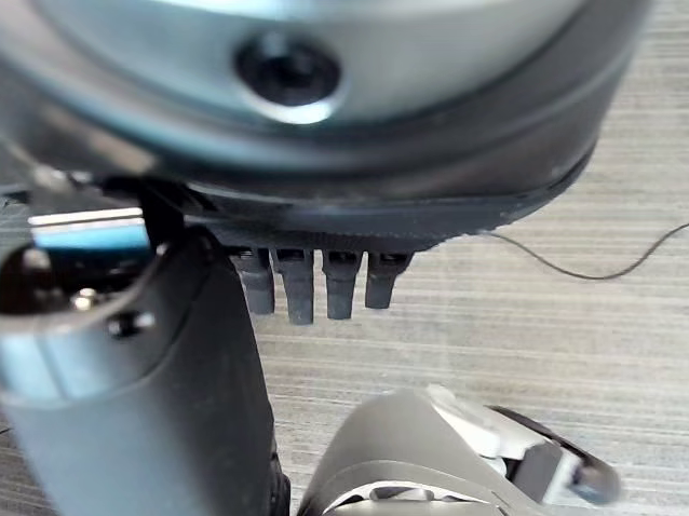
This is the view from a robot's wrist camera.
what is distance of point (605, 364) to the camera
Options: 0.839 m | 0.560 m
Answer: 0.560 m
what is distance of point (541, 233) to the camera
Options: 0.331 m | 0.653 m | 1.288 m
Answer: 0.653 m
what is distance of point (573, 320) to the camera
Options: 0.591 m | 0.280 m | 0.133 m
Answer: 0.591 m
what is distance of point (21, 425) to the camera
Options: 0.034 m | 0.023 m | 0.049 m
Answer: 0.049 m
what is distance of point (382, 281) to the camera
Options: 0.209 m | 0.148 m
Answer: 0.148 m
